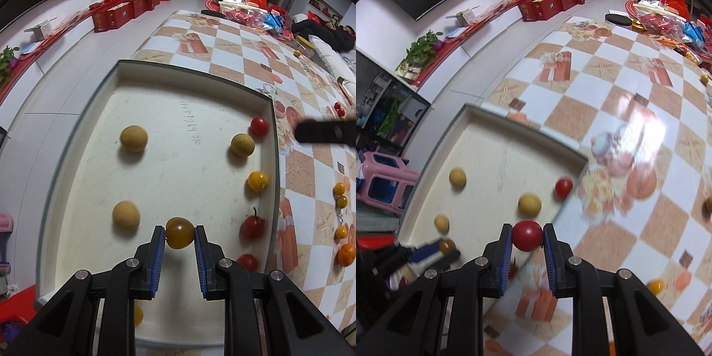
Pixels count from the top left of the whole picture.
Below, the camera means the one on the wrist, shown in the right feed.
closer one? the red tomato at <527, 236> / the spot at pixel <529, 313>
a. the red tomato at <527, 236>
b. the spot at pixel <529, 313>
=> a
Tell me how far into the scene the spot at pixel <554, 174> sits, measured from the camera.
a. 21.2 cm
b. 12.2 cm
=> a
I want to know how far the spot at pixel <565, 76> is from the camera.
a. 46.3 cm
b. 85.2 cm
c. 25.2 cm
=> c
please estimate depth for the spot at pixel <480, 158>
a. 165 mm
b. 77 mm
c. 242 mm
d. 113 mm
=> c
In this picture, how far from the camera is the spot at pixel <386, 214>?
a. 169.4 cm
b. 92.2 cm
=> b
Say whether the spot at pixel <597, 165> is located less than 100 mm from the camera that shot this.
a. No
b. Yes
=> a
